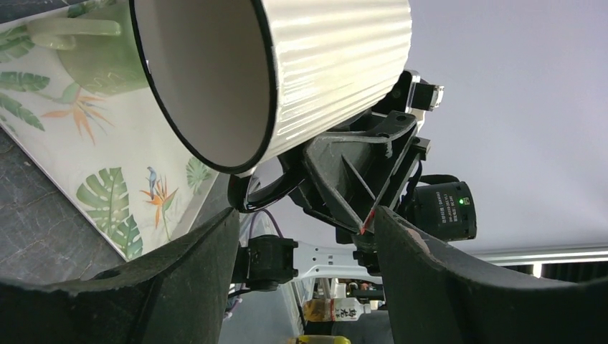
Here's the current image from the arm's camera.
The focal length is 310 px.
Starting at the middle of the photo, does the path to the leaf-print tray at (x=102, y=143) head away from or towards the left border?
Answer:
Towards.
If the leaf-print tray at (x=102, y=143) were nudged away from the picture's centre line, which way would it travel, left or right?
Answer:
Left.
